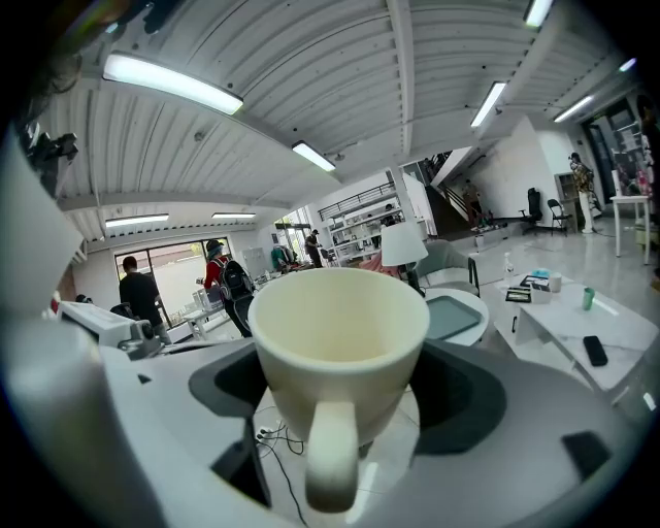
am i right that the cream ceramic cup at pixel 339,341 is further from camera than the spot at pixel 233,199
No.
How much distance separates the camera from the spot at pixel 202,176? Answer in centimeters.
203.9
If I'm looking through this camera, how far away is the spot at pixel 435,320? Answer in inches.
18.3
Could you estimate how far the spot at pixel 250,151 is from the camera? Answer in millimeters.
1997
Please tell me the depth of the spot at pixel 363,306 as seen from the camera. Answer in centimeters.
10.1
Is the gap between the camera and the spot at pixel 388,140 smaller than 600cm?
Yes.
